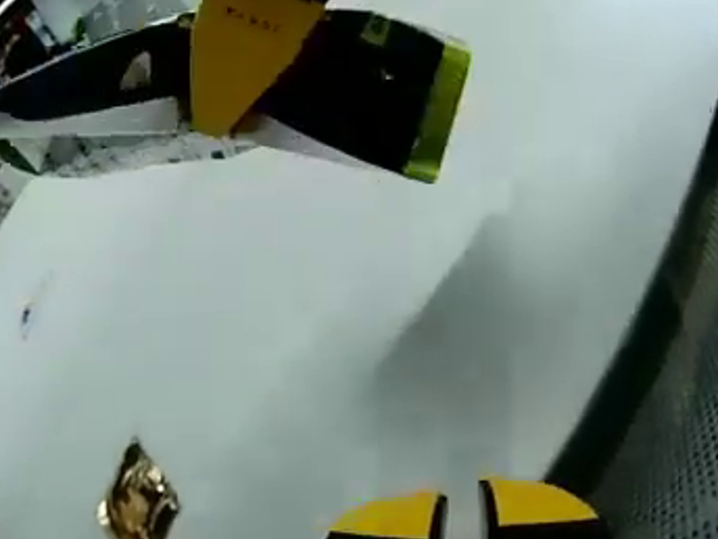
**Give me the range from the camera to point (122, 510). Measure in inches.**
It's about 7.9 inches away.

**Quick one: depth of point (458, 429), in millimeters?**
Depth: 148 millimeters.

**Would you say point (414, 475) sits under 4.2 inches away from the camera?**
no

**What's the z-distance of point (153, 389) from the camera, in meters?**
0.234 meters from the camera.

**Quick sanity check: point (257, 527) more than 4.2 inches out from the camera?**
yes

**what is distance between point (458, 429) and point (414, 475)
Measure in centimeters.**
roughly 2.3 centimeters

